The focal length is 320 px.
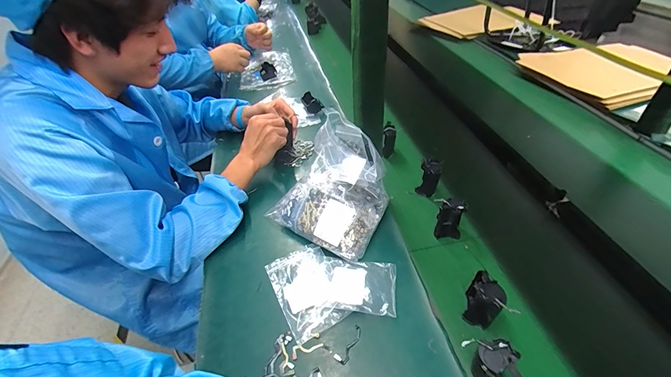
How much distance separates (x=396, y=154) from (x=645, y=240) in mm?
512

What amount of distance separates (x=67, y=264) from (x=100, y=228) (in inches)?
10.44

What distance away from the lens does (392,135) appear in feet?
2.402

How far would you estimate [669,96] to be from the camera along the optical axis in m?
0.691

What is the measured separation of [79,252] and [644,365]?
0.992m

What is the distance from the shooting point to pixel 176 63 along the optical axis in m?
0.920

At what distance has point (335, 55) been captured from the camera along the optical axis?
1202 millimetres

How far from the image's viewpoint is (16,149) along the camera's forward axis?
438 mm

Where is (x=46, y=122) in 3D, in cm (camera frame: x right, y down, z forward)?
(-41.0, -9.4, 45.8)

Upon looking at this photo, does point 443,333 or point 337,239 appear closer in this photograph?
point 443,333

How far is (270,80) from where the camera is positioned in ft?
3.526

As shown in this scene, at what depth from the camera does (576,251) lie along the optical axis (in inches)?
22.58

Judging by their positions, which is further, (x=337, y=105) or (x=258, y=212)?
(x=337, y=105)

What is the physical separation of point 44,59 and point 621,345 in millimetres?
1052

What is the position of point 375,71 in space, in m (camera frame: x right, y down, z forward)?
(0.060, -0.176, 0.483)

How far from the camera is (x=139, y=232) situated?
51.8 centimetres

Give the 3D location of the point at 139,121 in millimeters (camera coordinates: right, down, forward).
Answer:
(-374, -127, 616)

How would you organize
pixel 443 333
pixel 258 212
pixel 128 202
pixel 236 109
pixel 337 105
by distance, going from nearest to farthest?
pixel 443 333
pixel 128 202
pixel 258 212
pixel 236 109
pixel 337 105

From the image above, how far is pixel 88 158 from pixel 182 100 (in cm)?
43.1

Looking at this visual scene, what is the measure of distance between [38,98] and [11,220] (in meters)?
0.215

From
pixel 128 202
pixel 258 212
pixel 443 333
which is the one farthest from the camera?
pixel 258 212

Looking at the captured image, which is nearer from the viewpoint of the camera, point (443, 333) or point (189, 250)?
point (443, 333)

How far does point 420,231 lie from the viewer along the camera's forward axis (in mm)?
586
